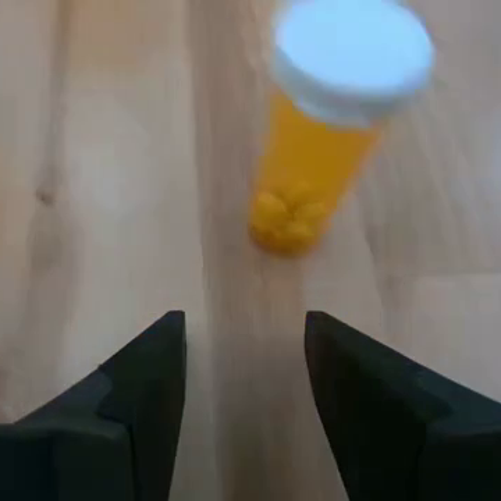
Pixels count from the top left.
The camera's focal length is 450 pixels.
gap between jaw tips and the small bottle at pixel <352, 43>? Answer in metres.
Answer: 0.066 metres.
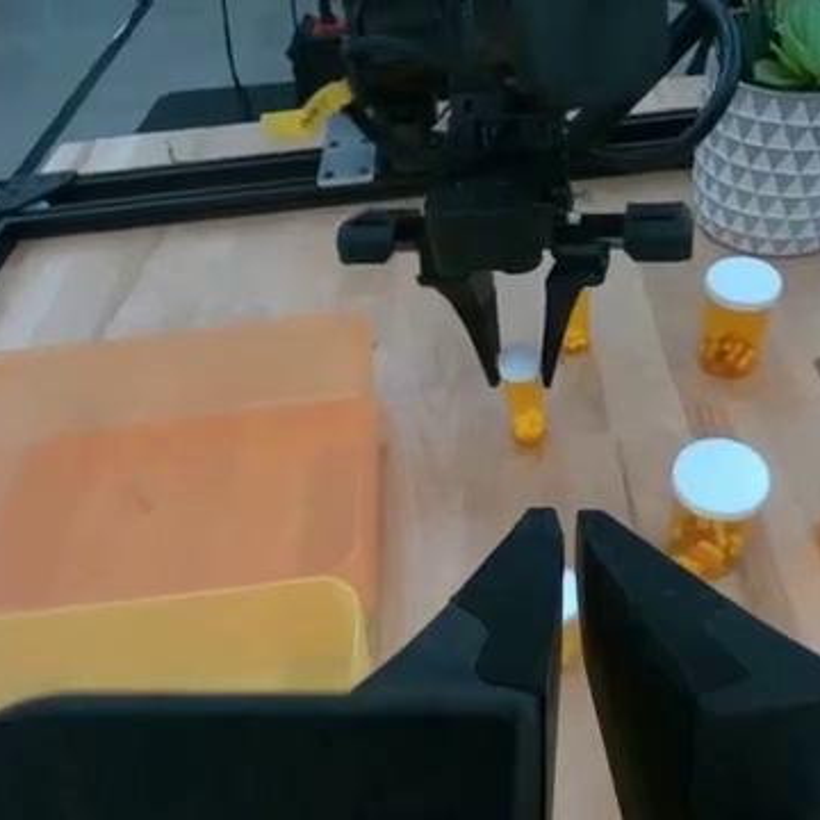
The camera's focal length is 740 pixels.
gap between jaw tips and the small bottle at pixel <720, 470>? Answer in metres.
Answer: 0.255 metres.
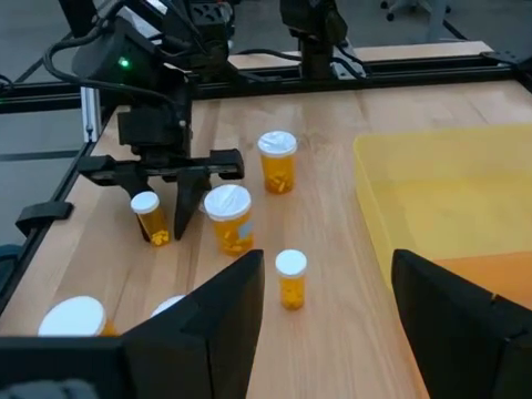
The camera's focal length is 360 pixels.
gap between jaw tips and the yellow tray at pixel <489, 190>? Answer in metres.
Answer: 0.409 metres.
